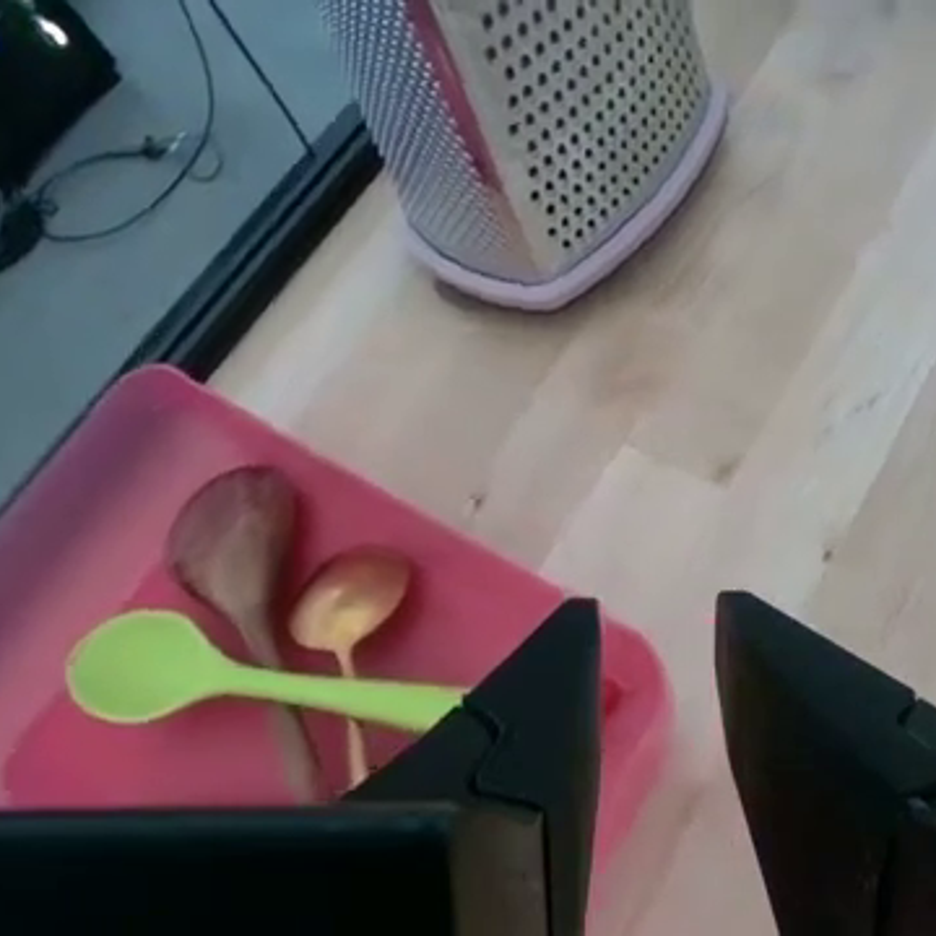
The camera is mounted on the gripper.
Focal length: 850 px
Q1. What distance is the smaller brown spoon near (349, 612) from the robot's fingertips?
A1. 23.7 centimeters

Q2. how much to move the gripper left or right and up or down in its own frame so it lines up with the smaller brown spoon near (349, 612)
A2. left 9.6 centimeters, down 10.4 centimeters

